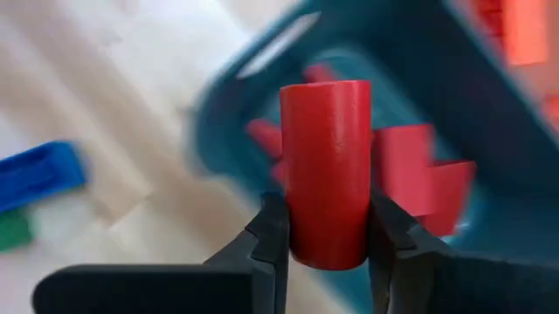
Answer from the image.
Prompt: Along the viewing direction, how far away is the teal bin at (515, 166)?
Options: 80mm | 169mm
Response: 169mm

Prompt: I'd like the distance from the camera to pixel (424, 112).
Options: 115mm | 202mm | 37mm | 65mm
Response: 202mm

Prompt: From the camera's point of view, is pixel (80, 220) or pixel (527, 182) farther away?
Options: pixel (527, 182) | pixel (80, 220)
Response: pixel (80, 220)

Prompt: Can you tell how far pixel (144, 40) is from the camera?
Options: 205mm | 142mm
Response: 205mm

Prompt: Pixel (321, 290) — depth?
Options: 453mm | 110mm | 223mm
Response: 223mm

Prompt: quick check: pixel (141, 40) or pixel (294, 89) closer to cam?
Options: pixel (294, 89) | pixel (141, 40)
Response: pixel (294, 89)

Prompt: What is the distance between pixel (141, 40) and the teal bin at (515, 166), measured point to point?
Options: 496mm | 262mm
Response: 262mm

